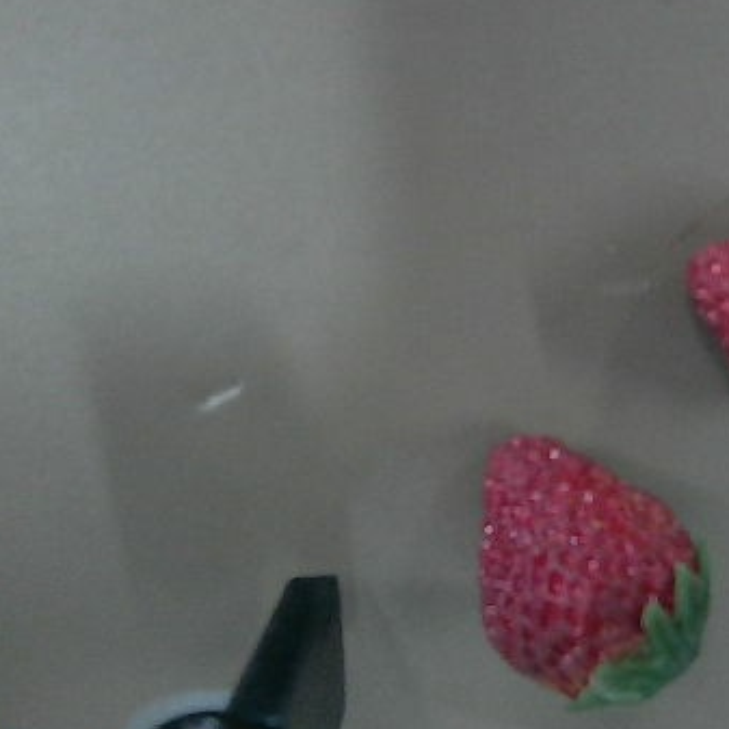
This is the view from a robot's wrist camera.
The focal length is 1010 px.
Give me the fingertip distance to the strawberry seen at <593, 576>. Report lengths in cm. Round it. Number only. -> 3
